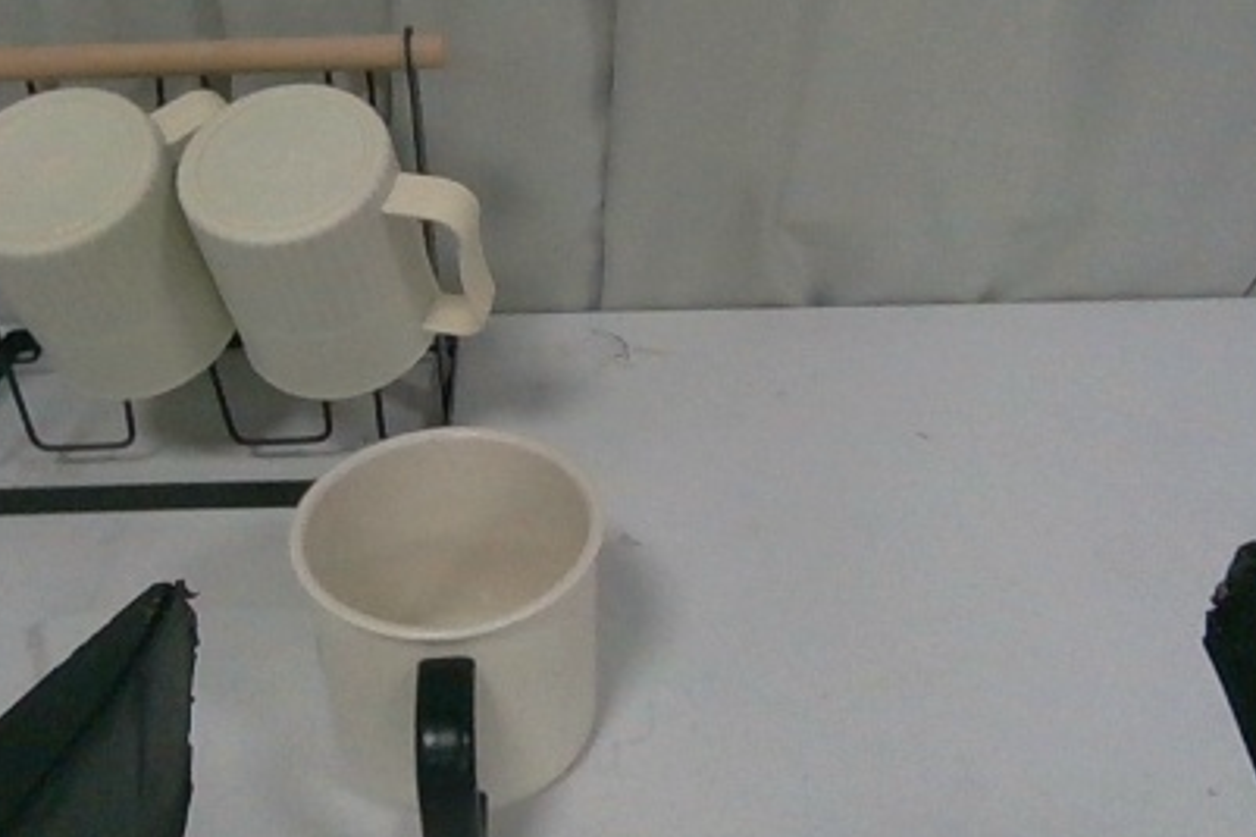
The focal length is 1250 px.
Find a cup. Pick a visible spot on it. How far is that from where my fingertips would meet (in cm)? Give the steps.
Where the fingertips would meet: at (650, 590), depth ≈ 10.0 cm
Cup: at (443, 543), depth ≈ 43.2 cm
Forward = object depth - fingertip depth = 43.2 - 10.0 = 33.2 cm
Right of the fingertips ≈ -4.6 cm
Down from the fingertips ≈ 5.8 cm
Straight-line distance = sqrt(forward^2 + right^2 + down^2) = sqrt(33.2^2 + (-4.6)^2 + 5.8^2) = 34.0 cm
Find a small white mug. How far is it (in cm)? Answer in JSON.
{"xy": [305, 214], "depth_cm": 41.1}
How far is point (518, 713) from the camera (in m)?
0.363
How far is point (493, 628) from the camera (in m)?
0.337
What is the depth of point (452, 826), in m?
0.330
